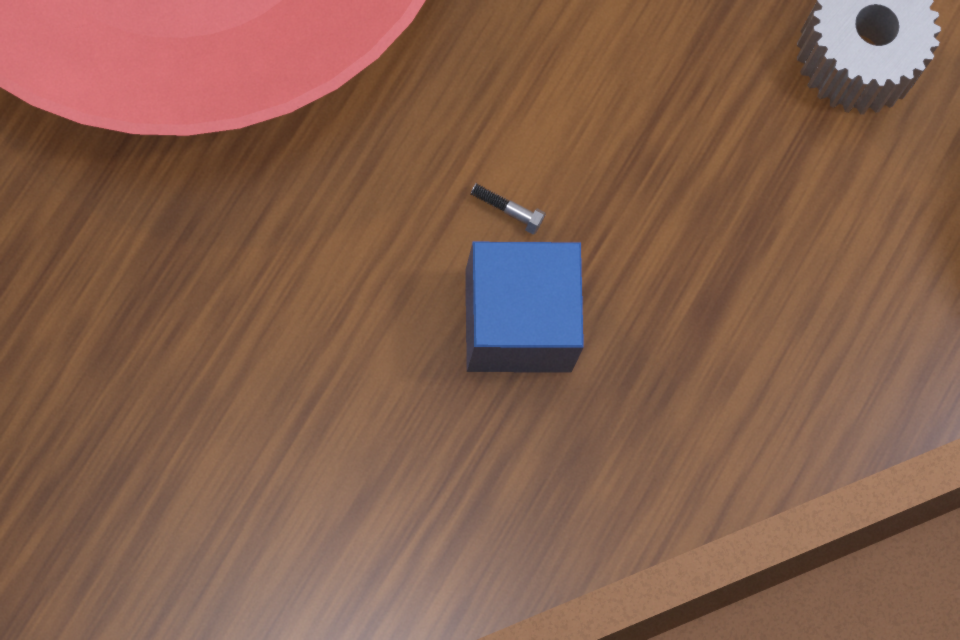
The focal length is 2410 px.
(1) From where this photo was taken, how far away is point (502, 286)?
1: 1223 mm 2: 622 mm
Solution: 2
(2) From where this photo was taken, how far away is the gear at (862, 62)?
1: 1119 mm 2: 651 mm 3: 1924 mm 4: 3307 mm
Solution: 2
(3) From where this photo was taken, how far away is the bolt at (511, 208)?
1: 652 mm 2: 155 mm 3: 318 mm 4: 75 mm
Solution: 1
